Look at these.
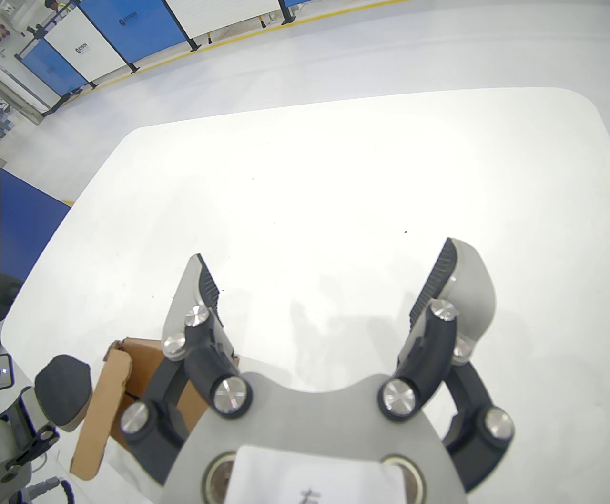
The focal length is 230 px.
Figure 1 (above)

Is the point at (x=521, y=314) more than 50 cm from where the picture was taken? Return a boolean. False
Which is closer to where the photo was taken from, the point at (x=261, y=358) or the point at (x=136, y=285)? The point at (x=261, y=358).
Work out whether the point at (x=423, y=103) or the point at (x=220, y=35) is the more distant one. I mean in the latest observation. The point at (x=220, y=35).
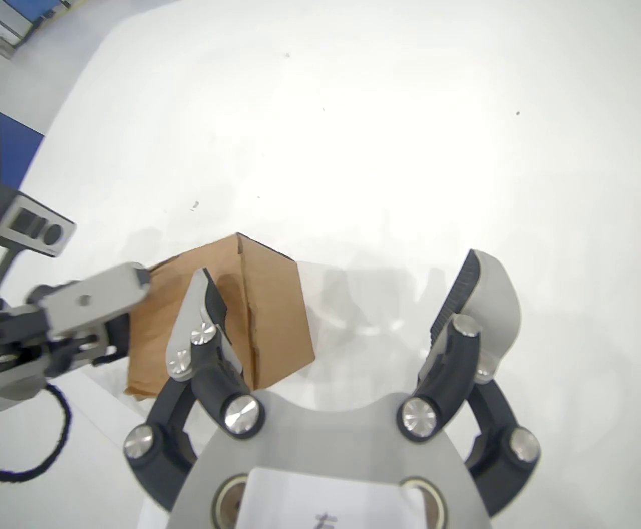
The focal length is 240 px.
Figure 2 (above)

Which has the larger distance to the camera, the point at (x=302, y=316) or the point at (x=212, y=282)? The point at (x=302, y=316).
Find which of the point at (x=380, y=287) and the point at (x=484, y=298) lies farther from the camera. The point at (x=380, y=287).
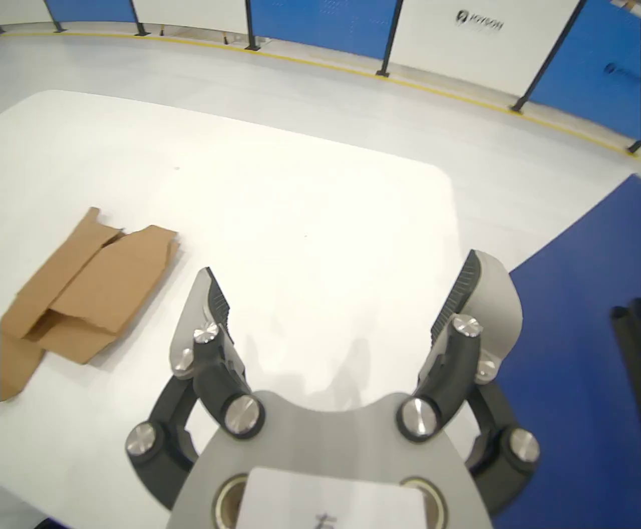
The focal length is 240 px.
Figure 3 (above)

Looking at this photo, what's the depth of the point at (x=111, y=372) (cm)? 20.2 cm.
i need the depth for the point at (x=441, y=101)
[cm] 190.6 cm.
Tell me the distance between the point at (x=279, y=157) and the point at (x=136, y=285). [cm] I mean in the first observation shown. 30.8 cm.
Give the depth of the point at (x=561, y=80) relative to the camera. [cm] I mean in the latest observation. 168.0 cm.
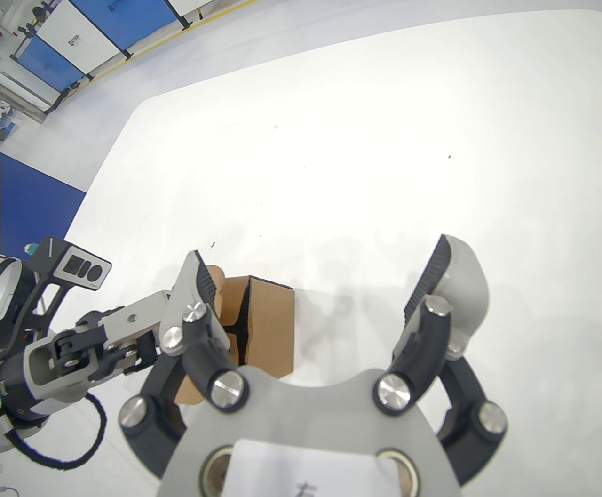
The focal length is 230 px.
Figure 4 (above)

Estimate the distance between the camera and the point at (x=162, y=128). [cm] 49.9 cm.
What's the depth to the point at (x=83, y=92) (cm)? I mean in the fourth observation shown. 382.3 cm.
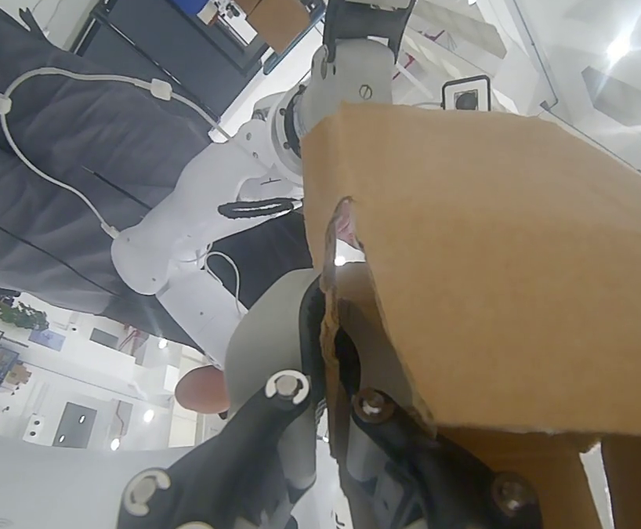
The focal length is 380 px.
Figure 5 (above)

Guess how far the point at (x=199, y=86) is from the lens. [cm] 386.3 cm.
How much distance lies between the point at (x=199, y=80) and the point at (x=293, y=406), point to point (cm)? 433.5 cm.
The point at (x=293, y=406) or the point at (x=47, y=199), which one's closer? The point at (x=293, y=406).
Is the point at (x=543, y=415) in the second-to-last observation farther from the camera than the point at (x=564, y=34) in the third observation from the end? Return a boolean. False
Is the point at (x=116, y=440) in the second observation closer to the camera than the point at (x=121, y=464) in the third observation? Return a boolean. False
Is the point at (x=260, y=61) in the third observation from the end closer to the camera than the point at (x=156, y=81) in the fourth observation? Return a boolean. True
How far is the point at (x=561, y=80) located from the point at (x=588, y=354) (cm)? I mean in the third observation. 253.9 cm.
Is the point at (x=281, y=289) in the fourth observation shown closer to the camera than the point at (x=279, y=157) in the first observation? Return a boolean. True
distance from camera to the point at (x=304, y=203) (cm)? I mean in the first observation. 32.3 cm.
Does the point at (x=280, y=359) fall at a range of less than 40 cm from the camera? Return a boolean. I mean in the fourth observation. True
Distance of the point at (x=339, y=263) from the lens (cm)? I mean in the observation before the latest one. 24.2 cm.
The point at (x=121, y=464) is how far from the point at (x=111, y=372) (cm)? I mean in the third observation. 7.6 cm.
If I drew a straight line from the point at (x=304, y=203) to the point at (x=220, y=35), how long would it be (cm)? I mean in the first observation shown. 418.7 cm.
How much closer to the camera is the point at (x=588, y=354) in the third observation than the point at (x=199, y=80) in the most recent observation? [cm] 363.9 cm.
